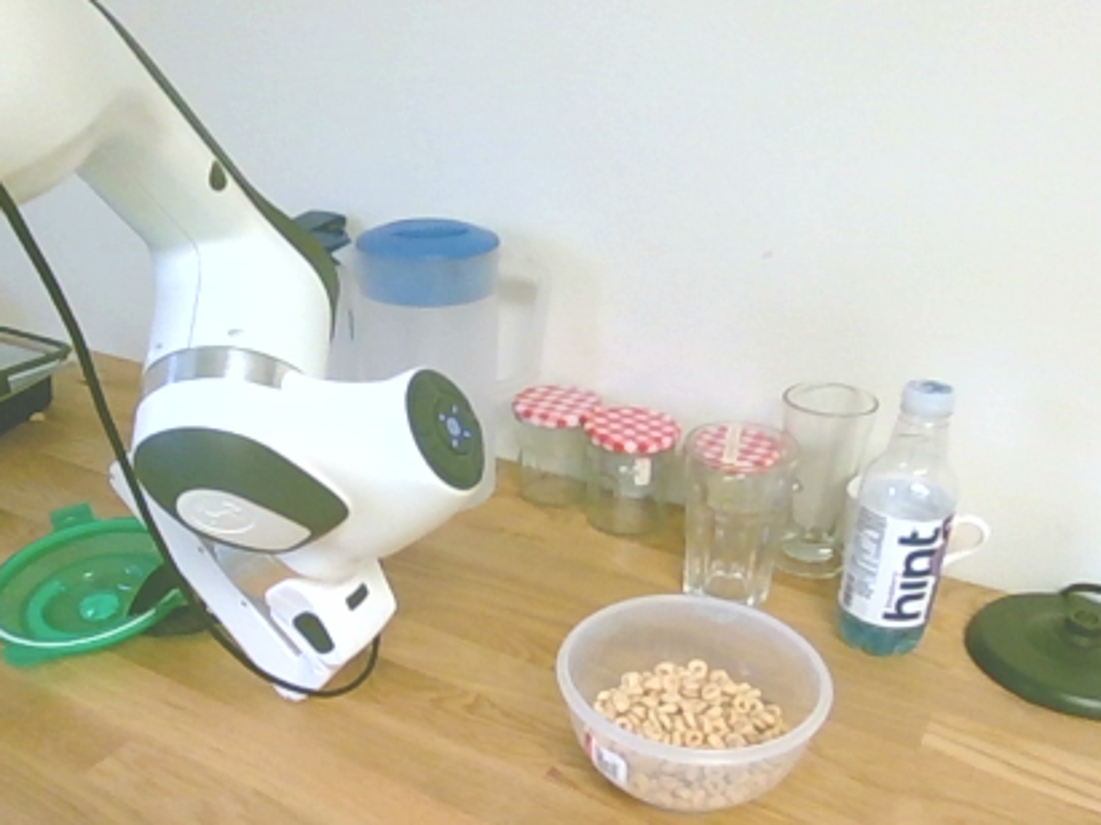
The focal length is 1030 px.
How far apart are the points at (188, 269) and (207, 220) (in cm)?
3.2
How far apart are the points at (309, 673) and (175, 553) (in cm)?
12.0
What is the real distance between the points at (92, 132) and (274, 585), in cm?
29.9
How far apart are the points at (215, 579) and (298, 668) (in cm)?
7.9
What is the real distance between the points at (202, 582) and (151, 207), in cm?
26.5
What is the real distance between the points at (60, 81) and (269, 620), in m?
0.389
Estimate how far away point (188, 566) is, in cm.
68.3
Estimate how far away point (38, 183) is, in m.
0.361
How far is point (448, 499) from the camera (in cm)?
54.9
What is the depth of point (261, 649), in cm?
69.1
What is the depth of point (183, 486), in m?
0.501
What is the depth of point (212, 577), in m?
0.678
